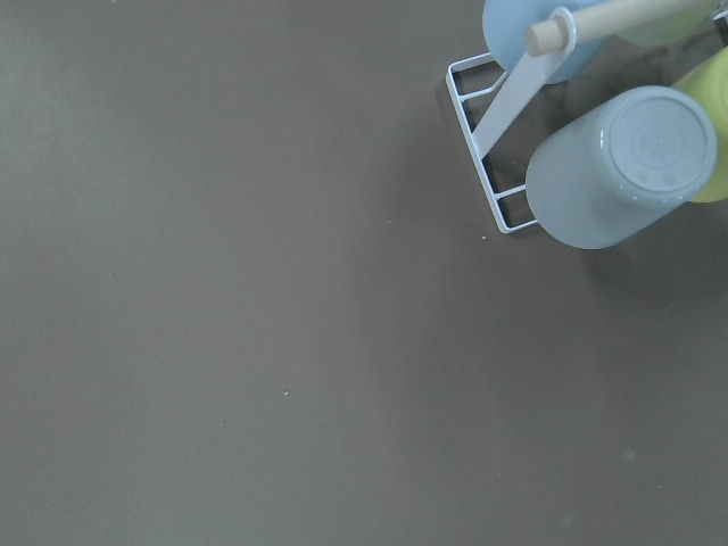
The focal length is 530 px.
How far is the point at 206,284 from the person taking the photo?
389 millimetres

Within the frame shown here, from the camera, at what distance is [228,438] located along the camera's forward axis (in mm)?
380

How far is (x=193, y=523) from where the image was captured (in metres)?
0.38

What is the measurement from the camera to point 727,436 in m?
0.38

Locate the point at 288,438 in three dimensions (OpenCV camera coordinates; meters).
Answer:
(-0.055, 0.117, 0.380)

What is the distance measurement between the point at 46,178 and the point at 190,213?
0.367ft

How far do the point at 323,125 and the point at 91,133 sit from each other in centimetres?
17.5

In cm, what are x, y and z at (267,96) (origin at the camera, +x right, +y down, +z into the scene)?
(-7.3, -13.7, 40.2)

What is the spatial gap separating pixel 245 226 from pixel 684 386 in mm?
343

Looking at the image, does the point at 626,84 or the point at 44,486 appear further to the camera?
the point at 626,84

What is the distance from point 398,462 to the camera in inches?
14.93

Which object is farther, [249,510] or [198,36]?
[198,36]

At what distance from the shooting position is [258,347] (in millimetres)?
386

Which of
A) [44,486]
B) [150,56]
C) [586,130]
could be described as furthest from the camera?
[150,56]

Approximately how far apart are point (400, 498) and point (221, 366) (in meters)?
0.16

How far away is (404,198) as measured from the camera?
0.40 m

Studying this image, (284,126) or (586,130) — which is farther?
(284,126)

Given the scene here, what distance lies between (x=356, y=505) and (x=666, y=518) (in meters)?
0.22

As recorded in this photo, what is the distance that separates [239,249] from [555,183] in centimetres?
22.6

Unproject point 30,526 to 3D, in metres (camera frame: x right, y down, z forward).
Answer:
(-0.238, 0.178, 0.373)

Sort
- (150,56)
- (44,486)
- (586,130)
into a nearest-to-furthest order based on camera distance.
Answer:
(586,130) → (44,486) → (150,56)

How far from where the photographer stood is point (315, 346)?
386mm

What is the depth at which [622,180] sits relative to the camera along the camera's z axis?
0.779 feet
